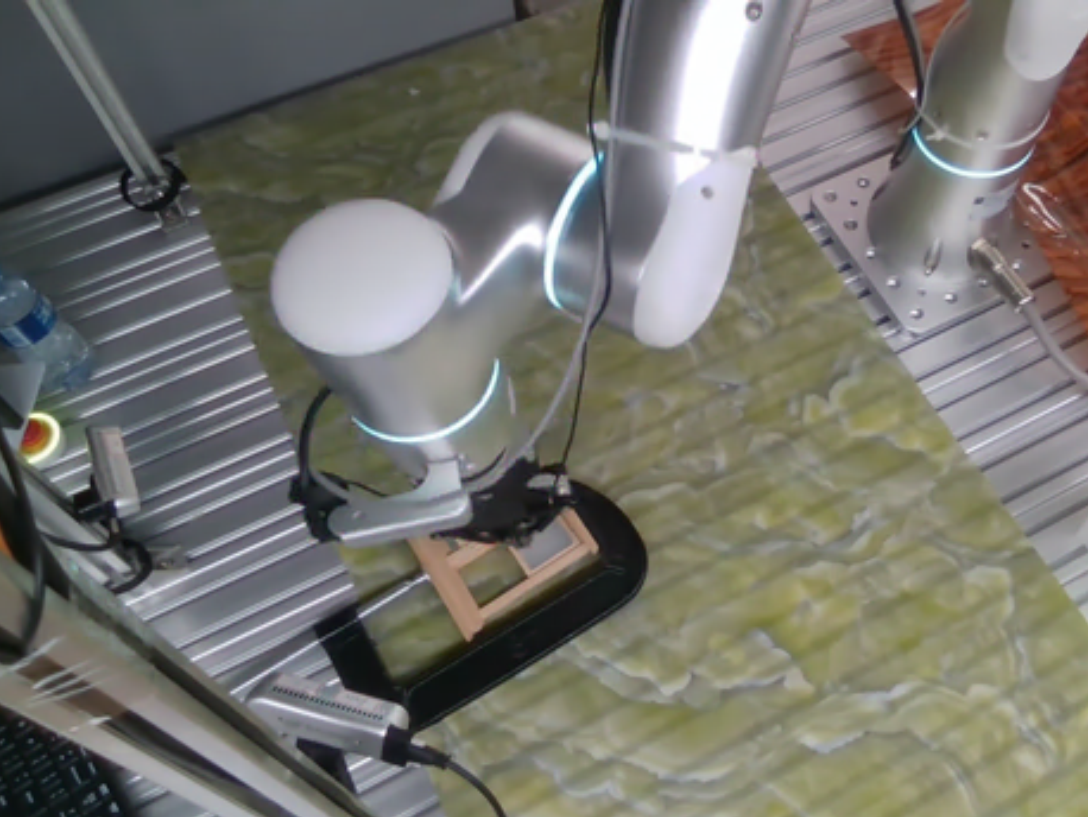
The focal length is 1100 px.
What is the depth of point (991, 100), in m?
0.997
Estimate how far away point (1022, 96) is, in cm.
99.0
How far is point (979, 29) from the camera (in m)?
0.950
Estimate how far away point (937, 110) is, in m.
1.047
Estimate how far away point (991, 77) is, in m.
0.975
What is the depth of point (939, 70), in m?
1.021
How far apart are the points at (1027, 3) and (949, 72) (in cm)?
13.3
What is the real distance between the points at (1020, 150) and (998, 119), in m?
0.063
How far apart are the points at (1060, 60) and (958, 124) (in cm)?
10.8
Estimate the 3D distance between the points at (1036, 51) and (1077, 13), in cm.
4.3
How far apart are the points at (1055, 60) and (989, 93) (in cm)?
6.2
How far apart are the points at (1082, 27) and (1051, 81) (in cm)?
6.2
